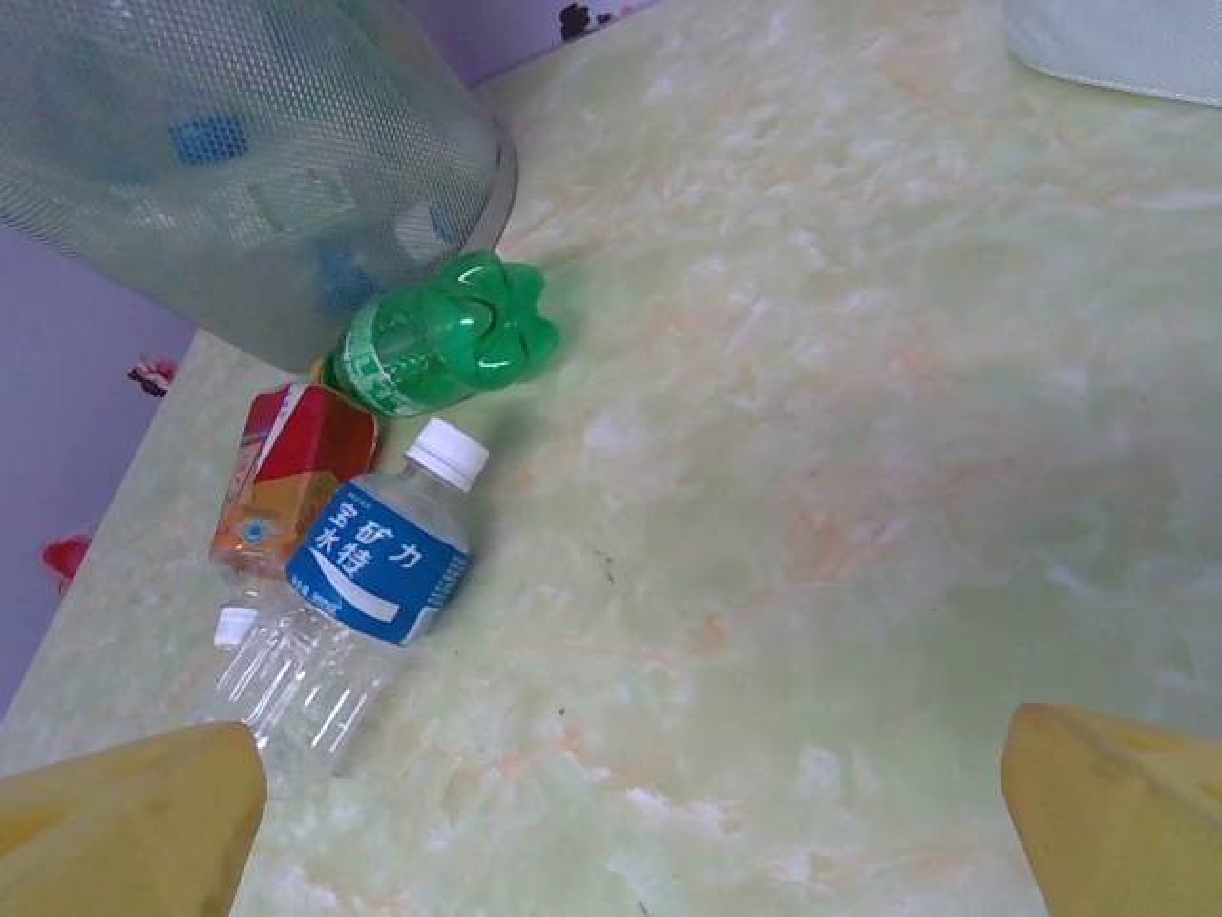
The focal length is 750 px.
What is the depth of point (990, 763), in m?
0.195
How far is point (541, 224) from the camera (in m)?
0.423
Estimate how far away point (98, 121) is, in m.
0.303
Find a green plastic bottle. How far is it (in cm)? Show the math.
Pixel: (461, 335)
Endpoints: (410, 289), (464, 396)
Size in pixels = √((464 − 410)² + (396 − 289)²) = 120 px
Actual size ≈ 5.5 cm
Depth = focal length × actual size / size in pixels = 750 × 5.5 / 120 = 34.4 cm
